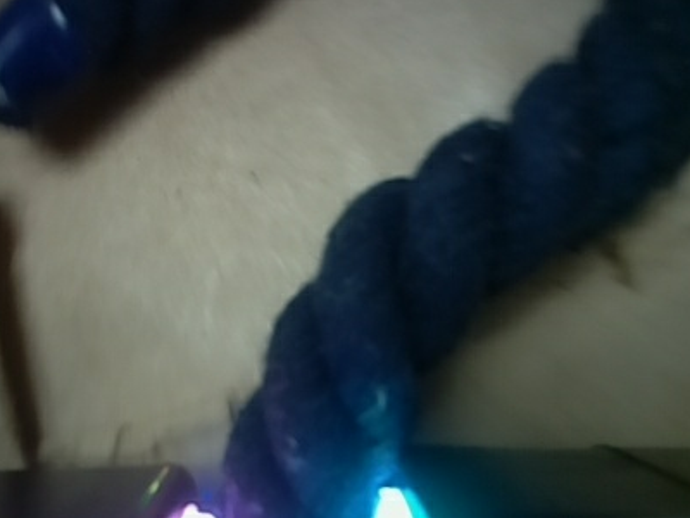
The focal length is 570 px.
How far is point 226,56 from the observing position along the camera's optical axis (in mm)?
76

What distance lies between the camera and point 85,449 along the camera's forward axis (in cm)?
6.9

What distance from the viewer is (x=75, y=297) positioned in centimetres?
7.2

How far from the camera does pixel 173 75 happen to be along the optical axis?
76 mm

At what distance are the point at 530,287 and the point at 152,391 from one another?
0.049m

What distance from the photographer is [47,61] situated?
62 mm

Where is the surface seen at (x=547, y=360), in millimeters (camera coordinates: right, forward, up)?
(24, 70, -12)

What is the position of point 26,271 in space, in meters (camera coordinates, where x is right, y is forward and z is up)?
(-0.043, 0.072, -0.001)

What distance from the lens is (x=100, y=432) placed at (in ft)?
0.228

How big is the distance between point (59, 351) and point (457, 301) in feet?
0.168

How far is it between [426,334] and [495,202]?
0.64 inches

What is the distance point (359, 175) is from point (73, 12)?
3.9cm

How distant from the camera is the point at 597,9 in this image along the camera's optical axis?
7.4 centimetres

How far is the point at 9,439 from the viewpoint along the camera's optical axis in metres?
0.067

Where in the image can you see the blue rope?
(502, 208)
